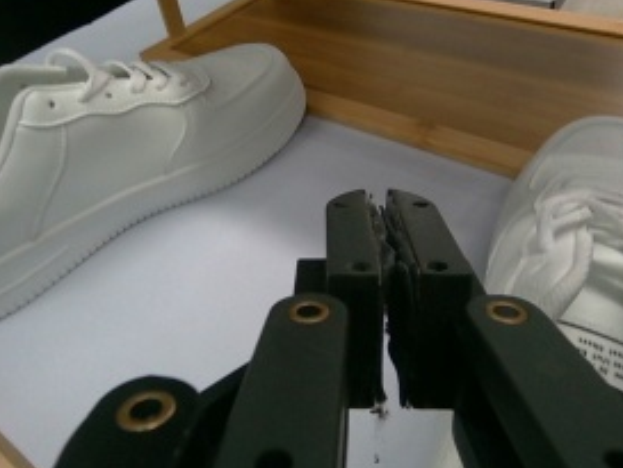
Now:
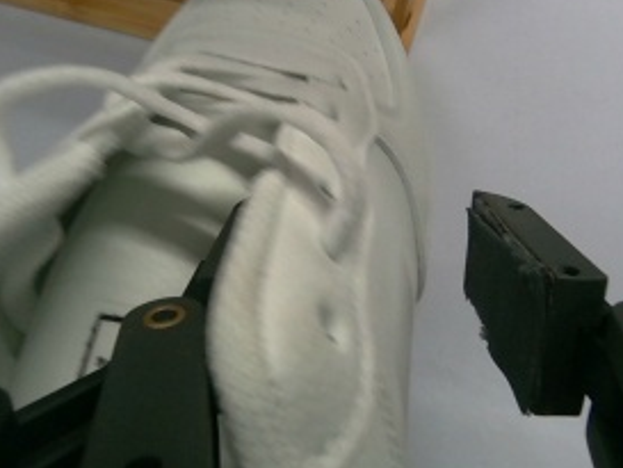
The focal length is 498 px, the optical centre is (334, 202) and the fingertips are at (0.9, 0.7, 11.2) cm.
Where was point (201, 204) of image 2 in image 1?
[613, 271]
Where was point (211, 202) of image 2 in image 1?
[617, 270]
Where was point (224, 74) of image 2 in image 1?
[615, 202]
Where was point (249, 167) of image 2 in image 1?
out of view
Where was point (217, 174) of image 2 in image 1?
[618, 257]
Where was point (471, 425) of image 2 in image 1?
out of view
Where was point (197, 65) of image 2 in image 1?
[599, 195]
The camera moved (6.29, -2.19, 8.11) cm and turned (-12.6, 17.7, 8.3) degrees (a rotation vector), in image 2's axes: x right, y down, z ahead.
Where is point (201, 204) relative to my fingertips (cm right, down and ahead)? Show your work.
In image 1: (613, 271)
Lens distortion: small
Without the rotation = (613, 271) rotated by (12.6, -17.7, -8.3) degrees = (435, 133)
Disparity in x = 435 - 201 = 234 px
Pixels from centre = 435 - 334 = 101 px
Depth = (focal length * move right - pixels from centre * move ahead) / disparity = (498 * 6.29 - 101 * 8.11) / 234 = (3132.42 - 819.11) / 234 = 2313.31 / 234 = 9.9 cm
Right of the camera = (x - centre x) * depth / focal length = (201 - 334) * 9.9 / 498 = -2.6 cm
Down from the camera = (y - centre y) * depth / focal length = (204 - 202) * 9.9 / 498 = 0.0 cm
Offset = (right, down, depth) - fingertips = (-2.6, 0.0, 9.9) - (0.9, 0.7, 11.2) = (-3.5, -0.7, -1.3) cm
Between the fingers? maybe
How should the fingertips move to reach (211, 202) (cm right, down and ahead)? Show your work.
In image 1: (617, 270)
Lens distortion: small
Without the rotation = (617, 270) rotated by (12.6, -17.7, -8.3) degrees = (438, 131)
Disparity in x = 438 - 211 = 227 px
Pixels from centre = 438 - 334 = 104 px
Depth = (focal length * move right - pixels from centre * move ahead) / disparity = (498 * 6.29 - 104 * 8.11) / 227 = (3132.42 - 843.44) / 227 = 2288.98 / 227 = 10.1 cm
Right of the camera = (x - centre x) * depth / focal length = (211 - 334) * 10.1 / 498 = -2.5 cm
Down from the camera = (y - centre y) * depth / focal length = (202 - 202) * 10.1 / 498 = 0.0 cm
Offset = (right, down, depth) - fingertips = (-2.5, 0.0, 10.1) - (0.9, 0.7, 11.2) = (-3.4, -0.7, -1.1) cm
Between the fingers? maybe
